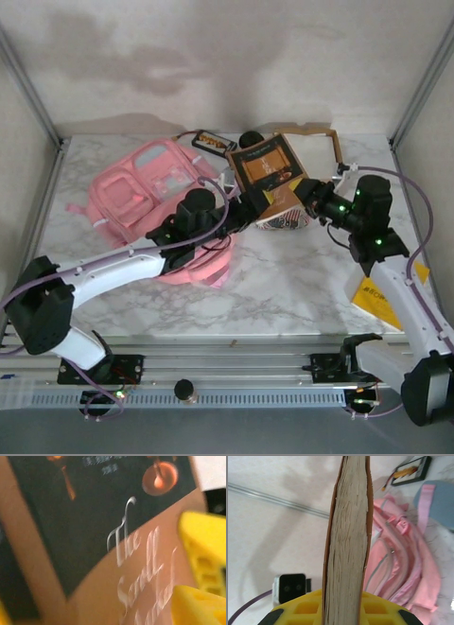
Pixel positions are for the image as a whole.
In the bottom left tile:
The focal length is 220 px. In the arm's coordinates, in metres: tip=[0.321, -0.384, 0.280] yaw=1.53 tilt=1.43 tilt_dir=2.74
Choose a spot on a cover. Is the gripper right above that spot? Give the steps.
Cover: pixel (104, 523)
Where the gripper would land: (116, 596)
Error right in the image: about -0.034 m
Error up in the image: about 0.013 m
Image right, in the arm's axes = (cos(yaw), sin(yaw)) = (cos(1.53), sin(1.53)) = (0.041, 0.999)
Image up, in the arm's axes = (-sin(yaw), cos(yaw)) = (-0.999, 0.041)
Move = error right * image right + error up * image up = -0.034 * (0.041, 0.999) + 0.013 * (-0.999, 0.041) = (-0.014, -0.033) m
Target = tip + move = (0.321, -0.384) + (-0.014, -0.033) = (0.307, -0.417) m
Distance to move = sqrt((-0.014)^2 + (-0.033)^2) = 0.036 m
Lined up (within 0.02 m)? 0.036 >= 0.02, so no
